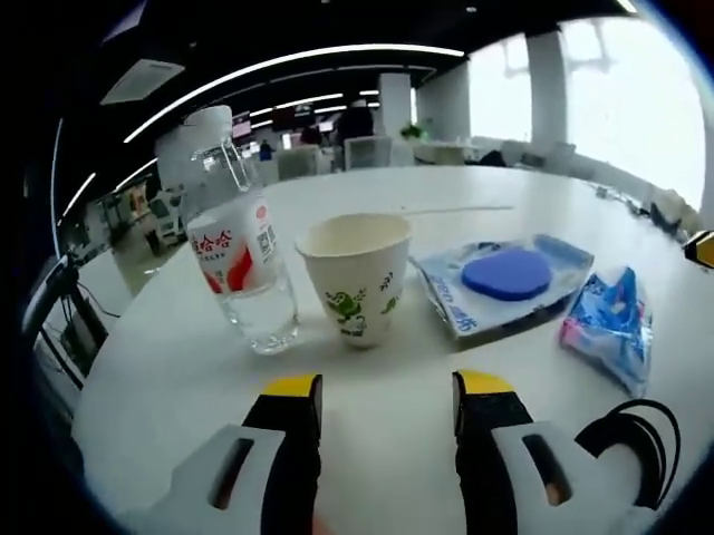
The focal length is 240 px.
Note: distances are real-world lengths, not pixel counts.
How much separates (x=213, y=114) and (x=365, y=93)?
588.5cm

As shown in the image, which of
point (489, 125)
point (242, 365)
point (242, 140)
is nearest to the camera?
point (242, 365)

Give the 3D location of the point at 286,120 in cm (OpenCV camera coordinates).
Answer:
(-124.2, -204.6, 247.2)

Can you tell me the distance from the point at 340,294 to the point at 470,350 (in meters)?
0.101

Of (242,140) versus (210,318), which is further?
(242,140)

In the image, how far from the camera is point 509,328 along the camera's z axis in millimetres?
170

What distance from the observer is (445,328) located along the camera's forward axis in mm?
180

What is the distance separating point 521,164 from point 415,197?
7.786 ft

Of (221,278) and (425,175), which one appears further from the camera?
(425,175)

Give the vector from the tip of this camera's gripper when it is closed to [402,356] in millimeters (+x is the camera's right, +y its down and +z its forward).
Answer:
(18, 7, 37)

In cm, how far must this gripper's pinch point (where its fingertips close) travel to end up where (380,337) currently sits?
4.3

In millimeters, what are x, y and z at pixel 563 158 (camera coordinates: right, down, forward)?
(1575, -996, 1381)

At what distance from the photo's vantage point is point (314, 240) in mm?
156

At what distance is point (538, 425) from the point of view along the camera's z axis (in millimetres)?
49

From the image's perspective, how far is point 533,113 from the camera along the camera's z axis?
79.80 inches

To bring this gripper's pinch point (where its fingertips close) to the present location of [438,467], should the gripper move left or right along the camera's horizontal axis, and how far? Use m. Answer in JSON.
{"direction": "right", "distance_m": 0.034}

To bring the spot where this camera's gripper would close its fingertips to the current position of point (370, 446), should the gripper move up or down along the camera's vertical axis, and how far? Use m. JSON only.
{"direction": "down", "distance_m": 0.045}

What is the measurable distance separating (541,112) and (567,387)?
10.948 ft

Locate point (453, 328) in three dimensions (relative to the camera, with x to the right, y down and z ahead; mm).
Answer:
(53, 38, 162)

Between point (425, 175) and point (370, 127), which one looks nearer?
point (425, 175)

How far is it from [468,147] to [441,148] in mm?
549

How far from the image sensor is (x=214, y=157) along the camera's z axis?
3.84 inches

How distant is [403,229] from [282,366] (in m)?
0.132

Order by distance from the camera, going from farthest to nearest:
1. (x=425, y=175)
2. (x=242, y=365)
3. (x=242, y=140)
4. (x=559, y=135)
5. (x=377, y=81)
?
(x=377, y=81) > (x=242, y=140) > (x=559, y=135) > (x=425, y=175) > (x=242, y=365)

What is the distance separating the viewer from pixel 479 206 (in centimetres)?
42.6

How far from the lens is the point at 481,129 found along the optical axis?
10.769ft

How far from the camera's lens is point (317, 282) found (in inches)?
5.44
